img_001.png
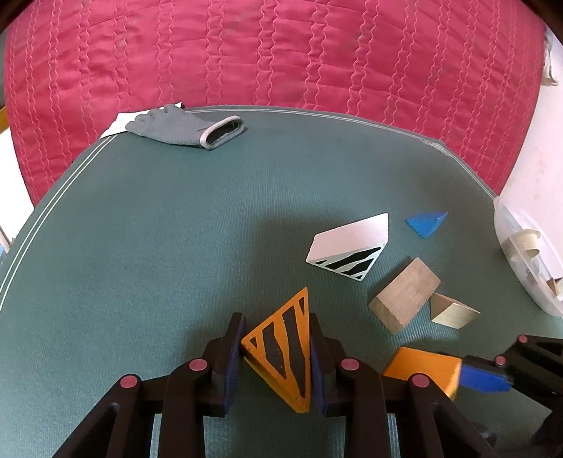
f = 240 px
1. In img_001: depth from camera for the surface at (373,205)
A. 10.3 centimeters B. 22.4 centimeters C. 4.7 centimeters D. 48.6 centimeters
B
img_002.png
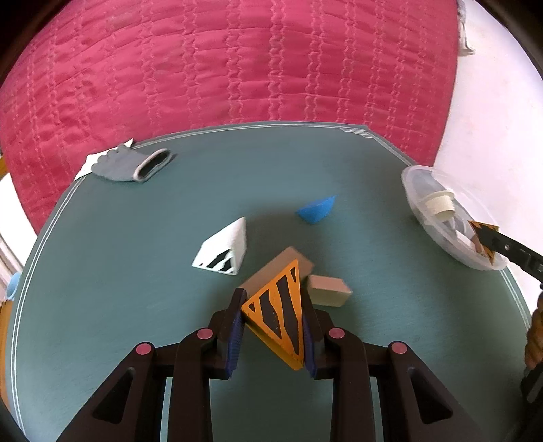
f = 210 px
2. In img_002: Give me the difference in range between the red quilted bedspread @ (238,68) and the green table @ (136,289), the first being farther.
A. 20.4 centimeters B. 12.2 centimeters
A
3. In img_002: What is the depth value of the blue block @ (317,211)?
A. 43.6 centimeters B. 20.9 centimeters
B
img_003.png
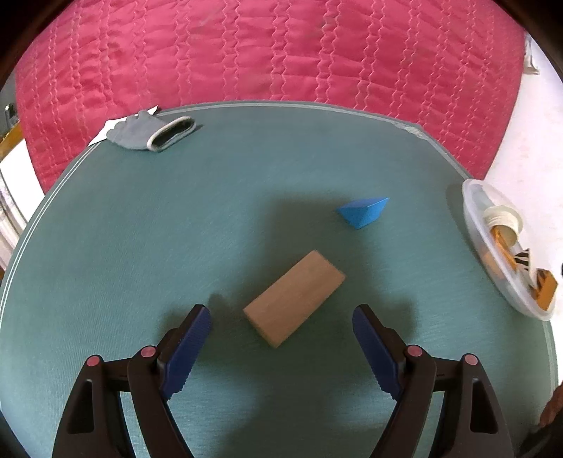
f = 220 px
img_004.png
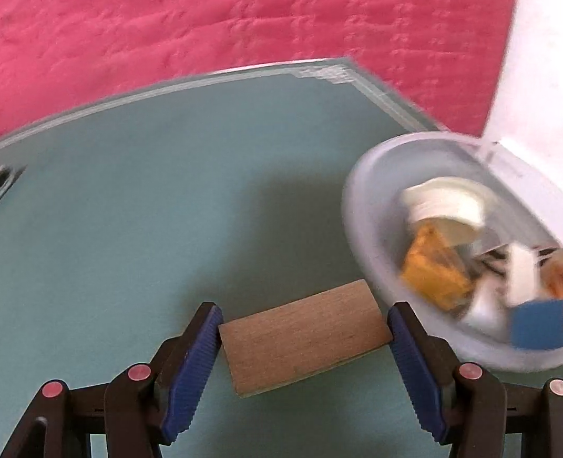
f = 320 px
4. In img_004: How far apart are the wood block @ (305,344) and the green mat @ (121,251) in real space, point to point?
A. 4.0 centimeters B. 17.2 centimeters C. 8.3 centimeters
B
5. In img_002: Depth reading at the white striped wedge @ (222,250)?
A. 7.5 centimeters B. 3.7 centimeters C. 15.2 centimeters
C
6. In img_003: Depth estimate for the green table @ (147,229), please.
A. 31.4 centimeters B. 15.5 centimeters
B
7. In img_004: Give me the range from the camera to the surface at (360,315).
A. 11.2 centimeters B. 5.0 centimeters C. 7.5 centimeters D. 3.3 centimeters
A
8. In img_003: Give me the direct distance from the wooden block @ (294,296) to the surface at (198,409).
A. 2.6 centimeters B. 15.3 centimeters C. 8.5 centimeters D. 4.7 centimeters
C
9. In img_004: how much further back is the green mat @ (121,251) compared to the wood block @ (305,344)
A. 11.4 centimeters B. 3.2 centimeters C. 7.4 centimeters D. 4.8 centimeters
A
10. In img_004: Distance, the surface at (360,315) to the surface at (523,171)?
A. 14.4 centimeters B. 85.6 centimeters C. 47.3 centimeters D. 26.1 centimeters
D
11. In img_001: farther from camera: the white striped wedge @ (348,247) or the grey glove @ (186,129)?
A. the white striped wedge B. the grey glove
B
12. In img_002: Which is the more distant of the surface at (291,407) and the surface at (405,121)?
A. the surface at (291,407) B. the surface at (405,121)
B
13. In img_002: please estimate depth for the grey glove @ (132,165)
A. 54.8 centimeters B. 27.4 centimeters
B
